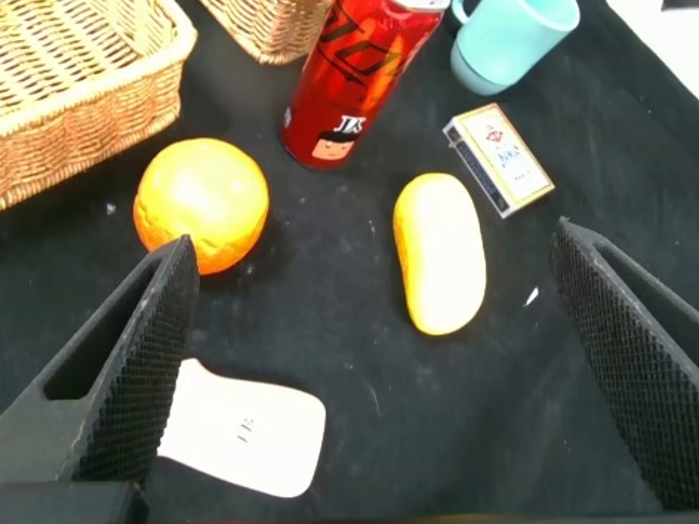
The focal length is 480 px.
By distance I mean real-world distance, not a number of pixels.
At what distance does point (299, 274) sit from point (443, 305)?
0.318ft

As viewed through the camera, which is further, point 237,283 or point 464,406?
point 464,406

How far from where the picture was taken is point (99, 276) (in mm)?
267

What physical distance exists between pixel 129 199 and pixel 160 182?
67 mm

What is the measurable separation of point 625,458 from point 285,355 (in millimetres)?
279

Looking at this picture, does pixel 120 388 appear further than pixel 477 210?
No

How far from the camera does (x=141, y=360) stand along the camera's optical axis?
8.7 cm

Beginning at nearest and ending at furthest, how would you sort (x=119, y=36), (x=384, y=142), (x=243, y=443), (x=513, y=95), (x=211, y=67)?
(x=243, y=443) < (x=119, y=36) < (x=211, y=67) < (x=384, y=142) < (x=513, y=95)

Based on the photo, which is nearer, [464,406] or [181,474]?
[181,474]

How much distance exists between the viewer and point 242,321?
0.954 feet

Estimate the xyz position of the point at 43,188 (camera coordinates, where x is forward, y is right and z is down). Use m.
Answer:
(0.271, -0.178, -0.043)

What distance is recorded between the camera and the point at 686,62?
66.9 centimetres

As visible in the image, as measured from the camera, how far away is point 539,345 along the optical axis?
381 mm

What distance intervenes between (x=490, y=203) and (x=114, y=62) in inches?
12.28

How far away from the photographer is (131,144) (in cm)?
30.3

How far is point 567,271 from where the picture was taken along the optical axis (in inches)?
4.56

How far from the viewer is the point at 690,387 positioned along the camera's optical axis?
7.6 centimetres

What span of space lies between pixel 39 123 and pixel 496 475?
1.110 ft

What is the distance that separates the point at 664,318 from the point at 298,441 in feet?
0.651

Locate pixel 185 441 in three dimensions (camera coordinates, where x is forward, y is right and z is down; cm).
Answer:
(22.8, -7.9, 8.7)

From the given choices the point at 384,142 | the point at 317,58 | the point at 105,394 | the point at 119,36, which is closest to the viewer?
the point at 105,394

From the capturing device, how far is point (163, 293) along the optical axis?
99mm

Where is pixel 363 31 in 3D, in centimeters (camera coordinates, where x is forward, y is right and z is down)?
(25.3, 0.7, -12.2)
